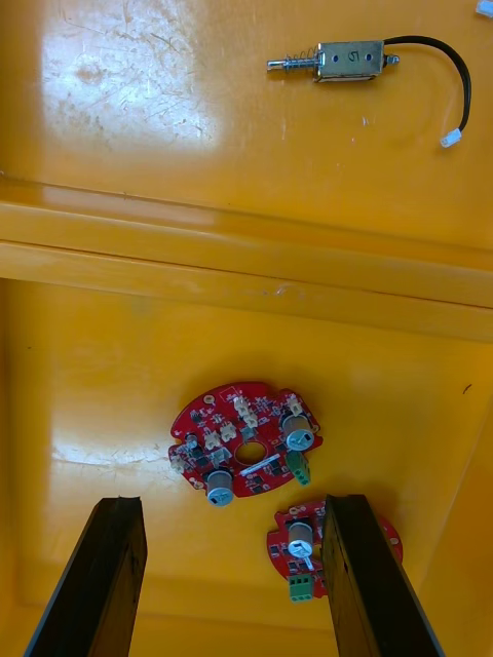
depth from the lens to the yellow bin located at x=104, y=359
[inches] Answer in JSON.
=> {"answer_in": 9.5}
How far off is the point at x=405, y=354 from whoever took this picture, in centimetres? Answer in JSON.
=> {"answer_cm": 24.1}
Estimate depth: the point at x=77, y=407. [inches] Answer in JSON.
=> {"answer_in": 9.9}
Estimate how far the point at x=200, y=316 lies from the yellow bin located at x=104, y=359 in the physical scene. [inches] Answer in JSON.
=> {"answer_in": 2.6}
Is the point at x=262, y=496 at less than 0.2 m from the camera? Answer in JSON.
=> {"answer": false}
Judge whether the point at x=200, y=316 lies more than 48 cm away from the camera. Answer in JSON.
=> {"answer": false}
